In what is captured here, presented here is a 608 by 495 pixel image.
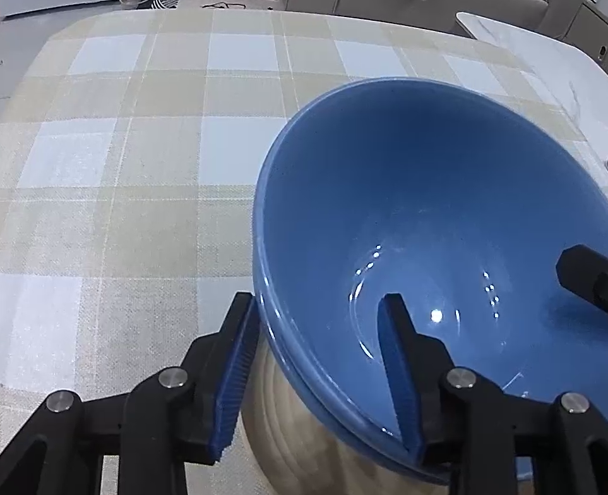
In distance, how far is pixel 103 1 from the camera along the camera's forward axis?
1.62 meters

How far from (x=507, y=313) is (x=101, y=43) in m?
0.56

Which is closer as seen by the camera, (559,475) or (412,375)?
(559,475)

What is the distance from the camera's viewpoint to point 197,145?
1.191 feet

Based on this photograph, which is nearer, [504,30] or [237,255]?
[237,255]

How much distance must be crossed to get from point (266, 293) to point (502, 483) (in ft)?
0.30

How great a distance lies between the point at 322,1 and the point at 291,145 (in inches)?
76.41

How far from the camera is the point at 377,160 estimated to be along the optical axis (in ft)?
0.62

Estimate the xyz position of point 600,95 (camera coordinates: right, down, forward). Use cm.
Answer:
(98.4, -47.6, 92.5)

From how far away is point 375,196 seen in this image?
19.7 centimetres

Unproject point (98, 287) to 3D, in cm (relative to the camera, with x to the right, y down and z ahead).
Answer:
(-15.8, 3.4, 26.7)

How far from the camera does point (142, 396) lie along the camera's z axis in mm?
79

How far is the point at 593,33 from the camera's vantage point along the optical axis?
141.9cm

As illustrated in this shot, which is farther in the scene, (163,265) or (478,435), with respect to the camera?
(163,265)

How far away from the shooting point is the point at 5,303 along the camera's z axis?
0.791 ft

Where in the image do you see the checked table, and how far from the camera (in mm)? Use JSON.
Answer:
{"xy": [89, 160], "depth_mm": 328}

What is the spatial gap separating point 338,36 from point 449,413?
581 millimetres

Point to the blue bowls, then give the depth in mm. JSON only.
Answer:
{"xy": [430, 224], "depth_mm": 212}

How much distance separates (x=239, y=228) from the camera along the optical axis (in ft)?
1.05
